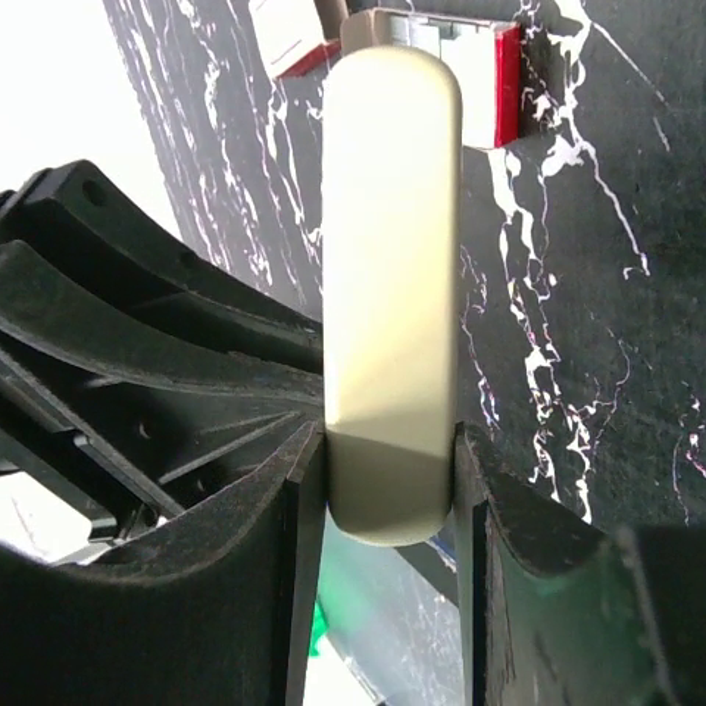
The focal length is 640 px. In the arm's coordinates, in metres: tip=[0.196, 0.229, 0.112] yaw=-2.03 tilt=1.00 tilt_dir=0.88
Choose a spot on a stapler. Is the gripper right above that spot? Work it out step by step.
Stapler: pixel (389, 265)
Going straight down, the gripper lands at: (668, 303)
Error right in the picture ≈ -0.002 m
Error up in the picture ≈ 0.043 m
Picture right, in the arm's axes = (cos(yaw), sin(yaw)) = (cos(-2.03), sin(-2.03)) = (-0.443, -0.896)
Picture up, in the arm's axes = (-sin(yaw), cos(yaw)) = (0.896, -0.443)
Move = error right × picture right + error up × picture up = -0.002 × (-0.443, -0.896) + 0.043 × (0.896, -0.443) = (0.039, -0.017) m
Goal = tip + move = (0.196, 0.229) + (0.039, -0.017) = (0.235, 0.212) m
Distance to move = √(0.039² + (-0.017)²) = 0.043 m
Lined up (within 0.02 m)? 0.043 ≥ 0.02, so no
